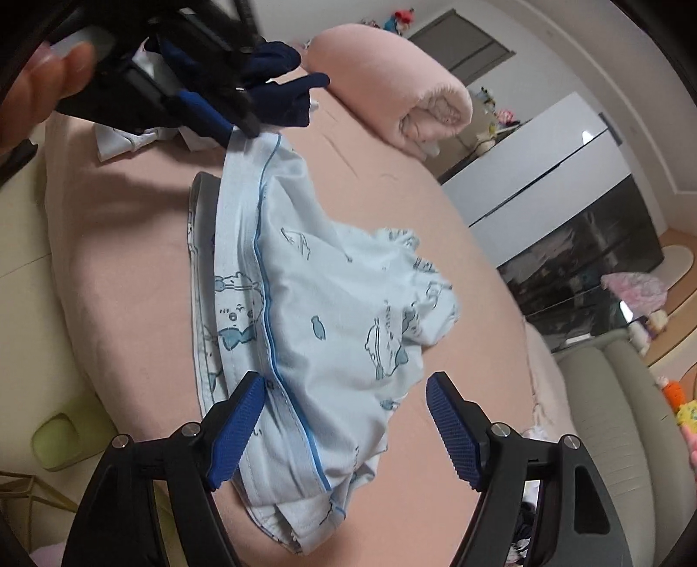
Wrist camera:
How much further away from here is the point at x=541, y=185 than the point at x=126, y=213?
Approximately 48.1 in.
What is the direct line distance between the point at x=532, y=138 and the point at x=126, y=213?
Approximately 83.2 in.
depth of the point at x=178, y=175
Approximately 7.2 in.
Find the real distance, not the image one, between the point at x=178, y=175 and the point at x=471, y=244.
Approximately 37.0 in.
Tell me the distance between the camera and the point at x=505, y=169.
Approximately 57.1 in.
